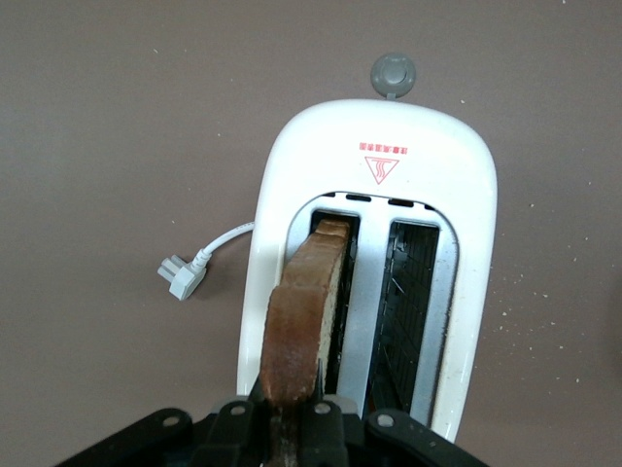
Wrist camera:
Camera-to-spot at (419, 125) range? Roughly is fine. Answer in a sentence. The camera is 189mm from the spot at (419, 125).
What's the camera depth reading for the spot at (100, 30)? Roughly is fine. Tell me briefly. 346mm from the camera.
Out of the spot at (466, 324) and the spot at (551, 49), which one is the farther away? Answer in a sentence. The spot at (551, 49) is farther.
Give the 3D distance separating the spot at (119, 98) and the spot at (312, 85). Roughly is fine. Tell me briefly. Roughly 182mm in a straight line.
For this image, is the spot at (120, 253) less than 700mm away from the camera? yes
